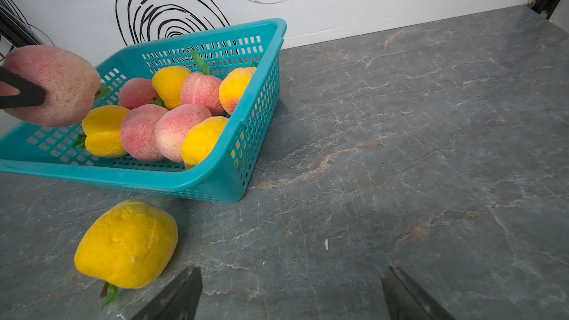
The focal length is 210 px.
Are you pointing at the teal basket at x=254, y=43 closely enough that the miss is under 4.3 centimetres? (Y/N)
N.
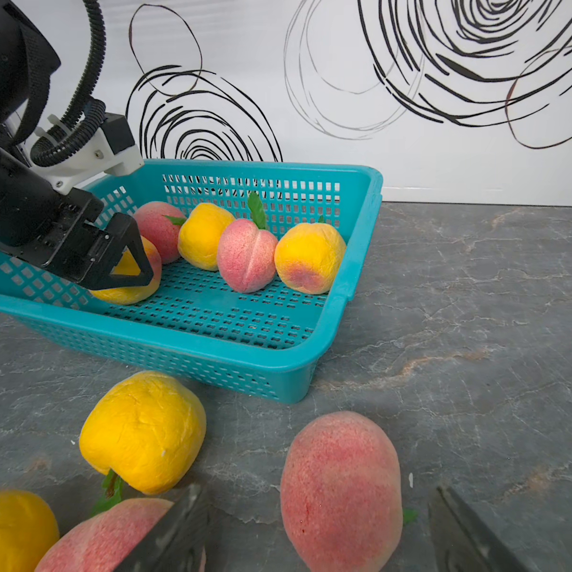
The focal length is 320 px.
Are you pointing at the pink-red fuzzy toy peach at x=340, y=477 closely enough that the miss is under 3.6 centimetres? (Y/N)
N.
